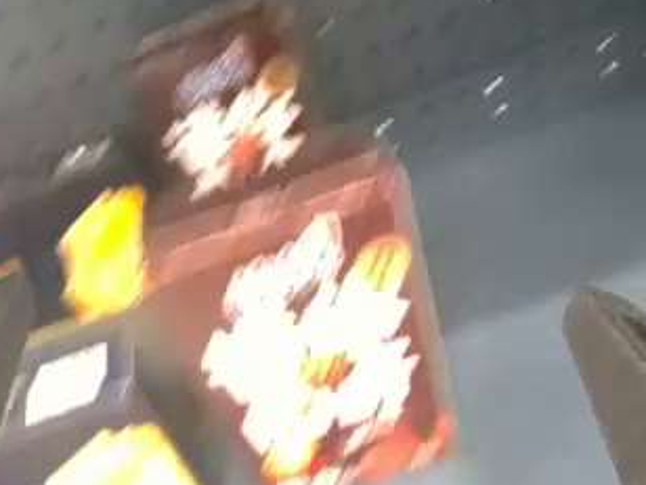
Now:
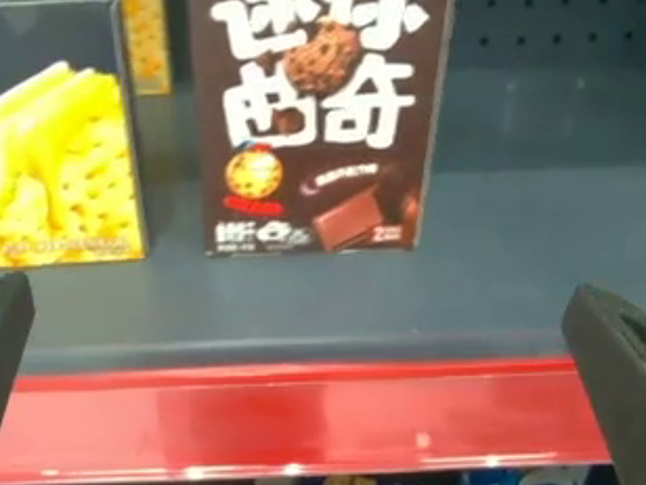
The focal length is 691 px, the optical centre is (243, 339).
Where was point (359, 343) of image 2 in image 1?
out of view
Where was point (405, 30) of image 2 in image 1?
[391, 330]
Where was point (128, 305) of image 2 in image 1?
out of view
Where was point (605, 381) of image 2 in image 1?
on the gripper
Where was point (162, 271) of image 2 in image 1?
out of view
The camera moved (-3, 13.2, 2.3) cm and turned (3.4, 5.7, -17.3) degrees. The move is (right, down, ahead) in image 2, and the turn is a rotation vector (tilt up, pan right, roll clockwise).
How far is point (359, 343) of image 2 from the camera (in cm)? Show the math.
In image 1: out of view, so can't triangulate
Depth ≈ 25.4 cm
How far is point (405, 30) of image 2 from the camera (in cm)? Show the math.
In image 1: (391, 330)
Lens distortion: small
Corrected for the turn = (391, 330) rotated by (-3.4, -5.7, 17.3) degrees = (312, 404)
Disparity in y = 404 - 30 = 374 px
Pixels from centre = 404 - 339 = 65 px
Depth = (focal length * move down - pixels from centre * move ahead) / disparity = (691 * 13.2 - 65 * 2.3) / 374 = (9121.2 - 149.5) / 374 = 8971.7 / 374 = 24.0 cm
